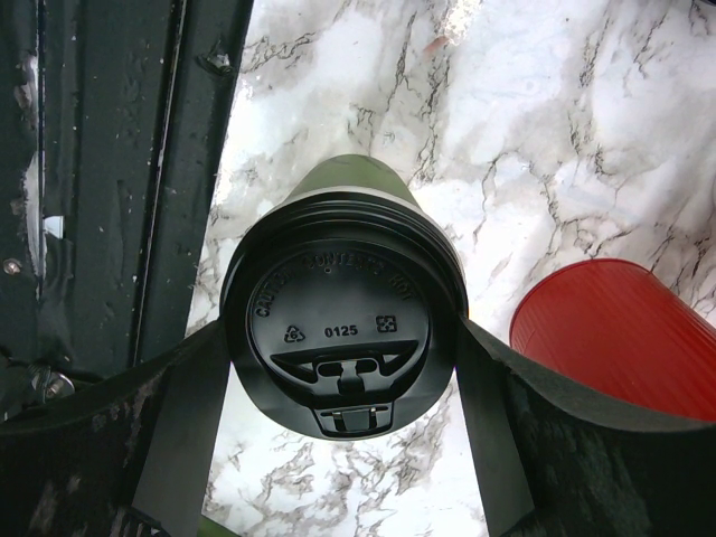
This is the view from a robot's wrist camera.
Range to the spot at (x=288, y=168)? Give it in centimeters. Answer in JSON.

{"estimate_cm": 25.2}

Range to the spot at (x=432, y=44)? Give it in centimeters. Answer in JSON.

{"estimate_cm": 22.0}

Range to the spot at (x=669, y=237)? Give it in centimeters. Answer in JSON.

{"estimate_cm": 26.9}

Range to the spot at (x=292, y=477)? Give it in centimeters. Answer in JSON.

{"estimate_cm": 38.1}

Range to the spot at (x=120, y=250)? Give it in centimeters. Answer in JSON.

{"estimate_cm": 28.0}

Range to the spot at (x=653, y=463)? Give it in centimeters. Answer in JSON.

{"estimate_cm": 4.9}

